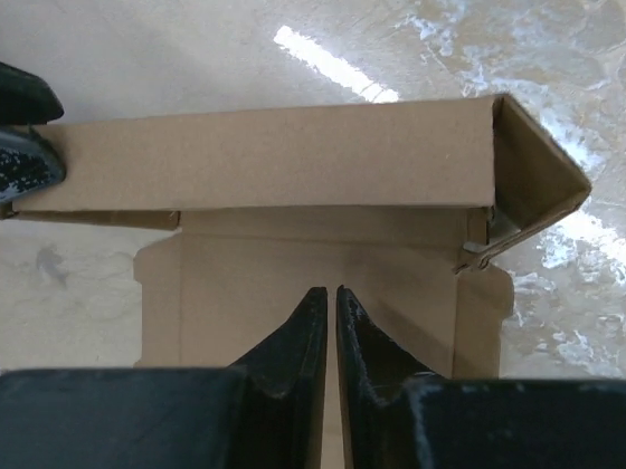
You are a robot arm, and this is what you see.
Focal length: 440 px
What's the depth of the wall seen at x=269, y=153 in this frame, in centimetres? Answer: 10.0
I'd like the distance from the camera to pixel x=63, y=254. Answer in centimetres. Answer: 22.4
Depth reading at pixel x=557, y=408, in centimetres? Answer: 3.1
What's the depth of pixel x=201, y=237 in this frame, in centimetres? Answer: 20.0
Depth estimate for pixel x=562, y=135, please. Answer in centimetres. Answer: 15.5
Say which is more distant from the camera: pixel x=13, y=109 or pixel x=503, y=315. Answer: pixel x=503, y=315
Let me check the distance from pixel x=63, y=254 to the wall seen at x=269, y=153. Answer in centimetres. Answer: 17.1
